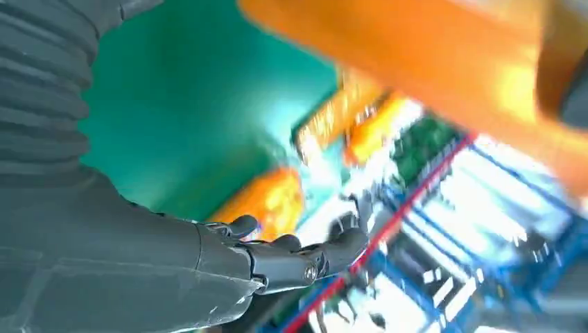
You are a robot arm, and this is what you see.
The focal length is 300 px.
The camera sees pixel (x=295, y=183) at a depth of 47.4 cm.
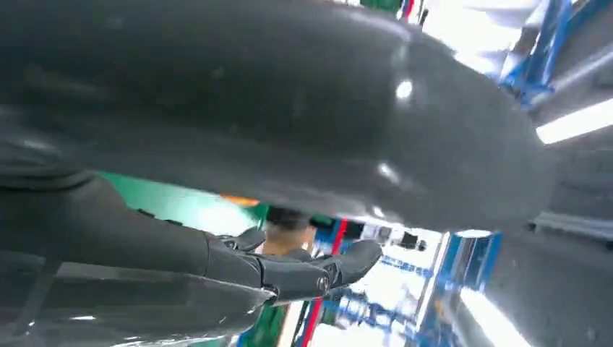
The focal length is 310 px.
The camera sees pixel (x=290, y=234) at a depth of 94.4 cm.
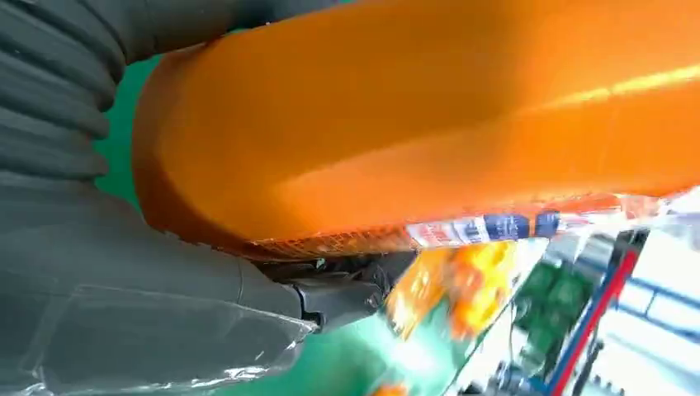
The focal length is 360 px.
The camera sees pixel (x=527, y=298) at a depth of 273.1 cm.
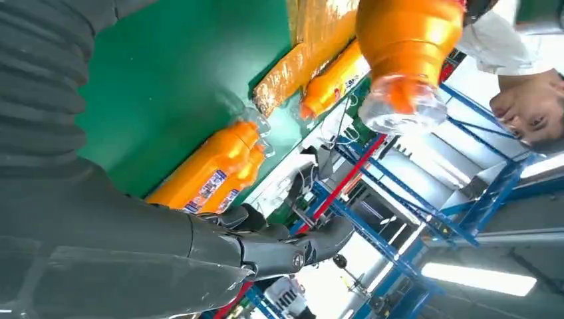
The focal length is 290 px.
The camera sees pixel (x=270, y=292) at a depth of 253.0 cm.
